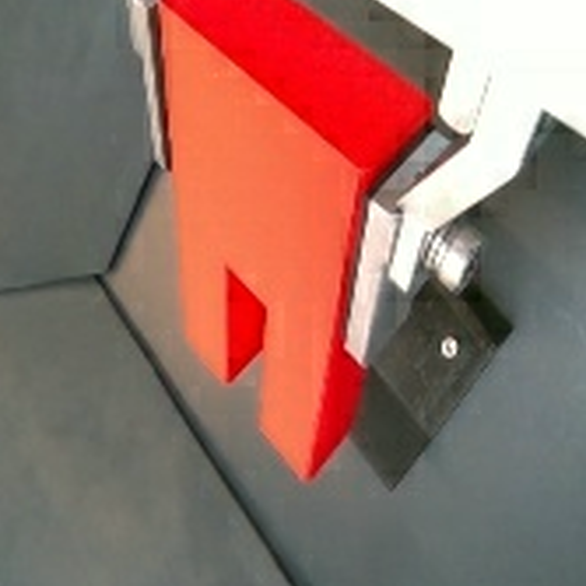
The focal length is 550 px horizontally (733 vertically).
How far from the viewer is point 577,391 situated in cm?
34.4

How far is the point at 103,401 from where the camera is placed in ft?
1.569

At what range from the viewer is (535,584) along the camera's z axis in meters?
0.359

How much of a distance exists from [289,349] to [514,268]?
251mm

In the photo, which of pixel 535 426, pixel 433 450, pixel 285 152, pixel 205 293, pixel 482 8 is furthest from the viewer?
pixel 433 450

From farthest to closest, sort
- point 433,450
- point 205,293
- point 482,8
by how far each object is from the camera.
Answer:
point 433,450 > point 205,293 > point 482,8

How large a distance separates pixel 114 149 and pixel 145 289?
0.099 m

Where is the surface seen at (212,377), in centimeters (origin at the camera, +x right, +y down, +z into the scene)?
(-7.1, 5.5, 47.2)

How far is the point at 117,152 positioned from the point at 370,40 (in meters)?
0.227

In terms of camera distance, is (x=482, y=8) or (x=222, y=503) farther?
(x=222, y=503)

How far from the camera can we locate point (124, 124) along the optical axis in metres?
0.467

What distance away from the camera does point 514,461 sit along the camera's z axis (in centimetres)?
36.2

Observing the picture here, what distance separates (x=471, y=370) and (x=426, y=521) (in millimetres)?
90

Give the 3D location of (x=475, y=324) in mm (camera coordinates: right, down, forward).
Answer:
(99, 13, 307)

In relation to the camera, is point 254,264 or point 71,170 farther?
point 71,170

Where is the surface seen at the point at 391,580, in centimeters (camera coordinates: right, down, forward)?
(7.2, 16.0, 40.3)

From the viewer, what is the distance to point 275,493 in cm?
44.7

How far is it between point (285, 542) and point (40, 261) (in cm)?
30.1

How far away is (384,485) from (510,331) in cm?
12.3

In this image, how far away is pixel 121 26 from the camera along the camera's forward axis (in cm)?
43.8

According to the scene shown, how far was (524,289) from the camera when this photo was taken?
0.356 m

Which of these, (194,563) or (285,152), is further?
(194,563)

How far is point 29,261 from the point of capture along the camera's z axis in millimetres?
504
